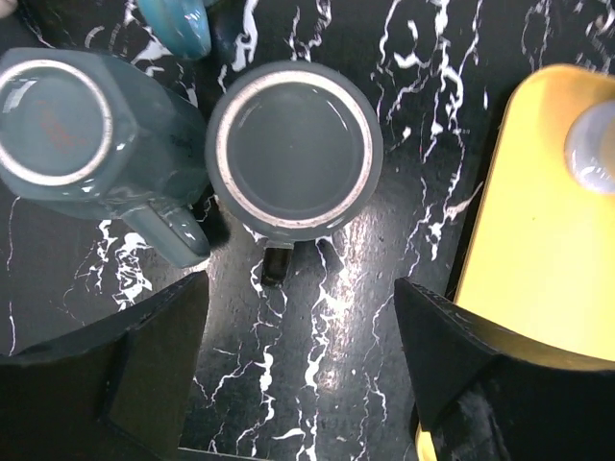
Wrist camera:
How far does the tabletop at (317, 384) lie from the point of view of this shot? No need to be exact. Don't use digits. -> twenty-seven centimetres
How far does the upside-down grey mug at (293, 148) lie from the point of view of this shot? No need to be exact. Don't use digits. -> seventeen centimetres
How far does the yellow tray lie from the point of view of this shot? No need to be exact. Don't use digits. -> twenty-seven centimetres
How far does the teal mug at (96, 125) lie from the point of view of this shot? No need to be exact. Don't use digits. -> fourteen centimetres
